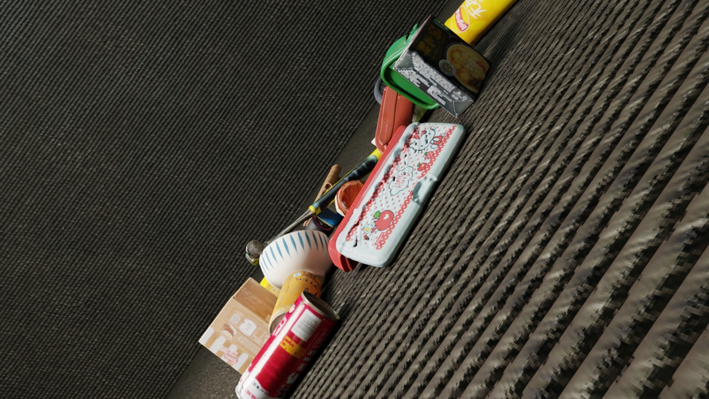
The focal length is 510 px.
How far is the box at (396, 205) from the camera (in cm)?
61.5
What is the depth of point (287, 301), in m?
0.657
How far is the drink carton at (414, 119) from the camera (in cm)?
98.1
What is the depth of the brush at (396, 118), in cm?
90.8
